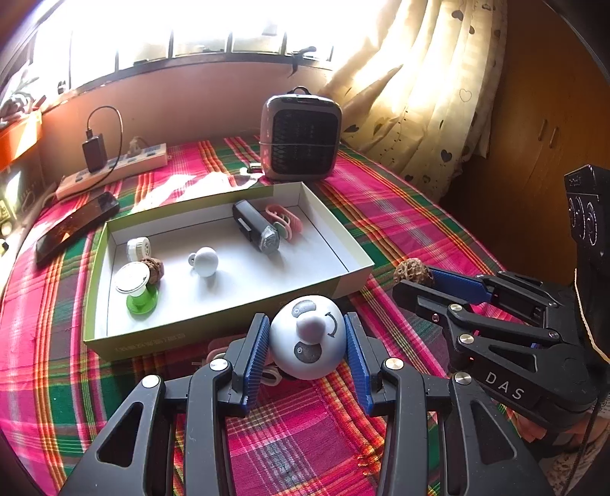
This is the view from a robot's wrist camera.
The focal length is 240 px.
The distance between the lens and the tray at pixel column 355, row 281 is 19.7 centimetres.
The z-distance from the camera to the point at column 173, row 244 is 22.4 centimetres.
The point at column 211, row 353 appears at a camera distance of 13.4 centimetres.
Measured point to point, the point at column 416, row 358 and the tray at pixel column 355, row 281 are 8.9 centimetres apart.
